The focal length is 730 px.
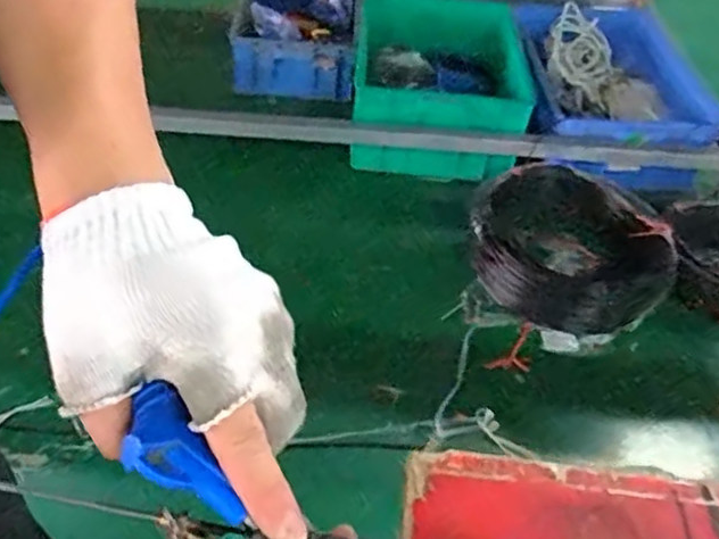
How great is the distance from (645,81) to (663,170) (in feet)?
1.564

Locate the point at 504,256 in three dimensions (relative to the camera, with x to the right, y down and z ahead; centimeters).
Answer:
(30.6, -2.8, 155.4)

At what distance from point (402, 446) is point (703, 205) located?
91.5cm

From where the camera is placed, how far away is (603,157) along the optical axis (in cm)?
174.1

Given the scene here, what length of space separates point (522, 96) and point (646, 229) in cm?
45.7

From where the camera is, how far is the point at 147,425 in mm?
298

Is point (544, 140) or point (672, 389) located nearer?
point (672, 389)

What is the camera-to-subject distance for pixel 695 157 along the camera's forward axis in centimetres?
170.7

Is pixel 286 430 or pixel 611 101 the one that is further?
pixel 611 101

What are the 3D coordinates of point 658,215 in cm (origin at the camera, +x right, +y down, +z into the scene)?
(64.2, -11.6, 160.1)

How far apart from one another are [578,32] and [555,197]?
64.7cm

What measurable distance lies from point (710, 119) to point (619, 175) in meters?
0.259

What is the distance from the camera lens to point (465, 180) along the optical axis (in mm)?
1766

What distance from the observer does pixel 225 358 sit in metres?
0.286

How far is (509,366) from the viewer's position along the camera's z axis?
1.410 metres

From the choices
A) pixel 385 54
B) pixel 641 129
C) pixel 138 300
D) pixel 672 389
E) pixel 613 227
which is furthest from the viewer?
pixel 385 54

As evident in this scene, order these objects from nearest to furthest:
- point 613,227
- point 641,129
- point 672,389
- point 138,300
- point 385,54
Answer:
point 138,300 < point 672,389 < point 613,227 < point 641,129 < point 385,54

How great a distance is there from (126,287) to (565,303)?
1359mm

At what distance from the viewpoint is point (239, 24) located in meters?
1.986

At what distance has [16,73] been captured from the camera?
33.2 centimetres

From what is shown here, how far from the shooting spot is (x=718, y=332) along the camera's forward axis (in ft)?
4.762

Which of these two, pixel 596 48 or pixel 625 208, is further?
pixel 596 48

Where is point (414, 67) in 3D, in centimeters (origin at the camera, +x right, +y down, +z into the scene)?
(14.9, -54.7, 198.0)
